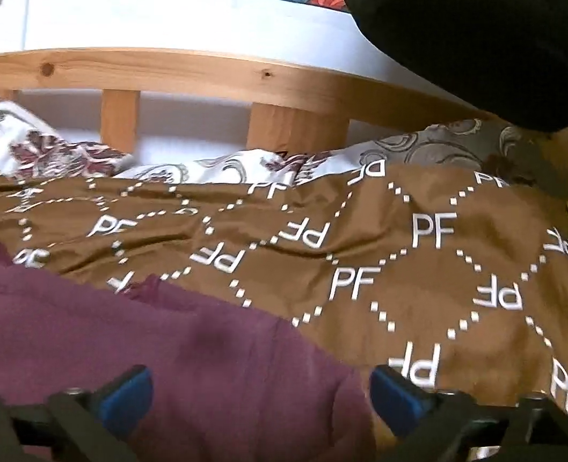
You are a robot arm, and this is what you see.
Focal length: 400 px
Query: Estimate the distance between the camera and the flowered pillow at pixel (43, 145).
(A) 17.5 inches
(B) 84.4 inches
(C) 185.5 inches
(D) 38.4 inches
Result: (A) 17.5 inches
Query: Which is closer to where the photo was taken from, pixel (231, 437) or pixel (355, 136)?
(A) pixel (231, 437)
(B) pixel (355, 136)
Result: (A) pixel (231, 437)
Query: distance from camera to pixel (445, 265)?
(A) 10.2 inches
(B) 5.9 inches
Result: (A) 10.2 inches
